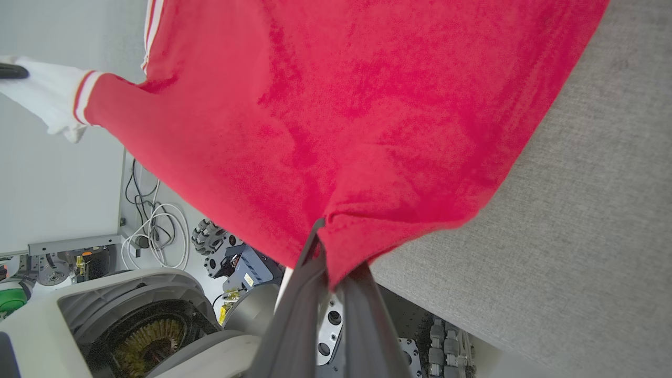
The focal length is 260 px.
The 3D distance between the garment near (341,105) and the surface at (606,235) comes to 144 millimetres.
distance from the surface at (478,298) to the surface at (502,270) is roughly 22 millimetres
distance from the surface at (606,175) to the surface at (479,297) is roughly 85 millimetres
